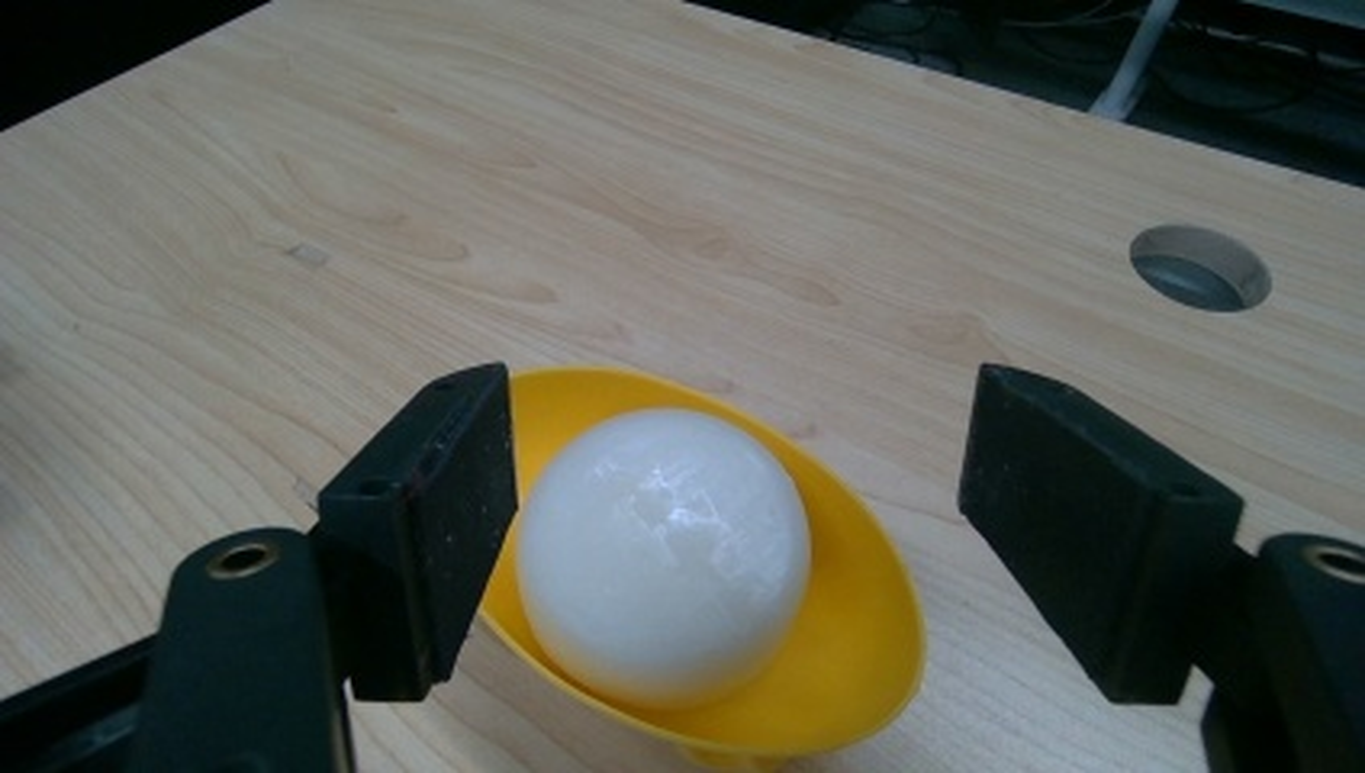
- the yellow bowl near (835, 684) distance from viewpoint: 0.148 meters.
- the yellow bowl near (835, 684) ↔ the white egg near (664, 536) distance: 0.049 meters.
- the white egg near (664, 536) real width: 0.062 meters.
- the white egg near (664, 536) depth value: 0.144 meters.
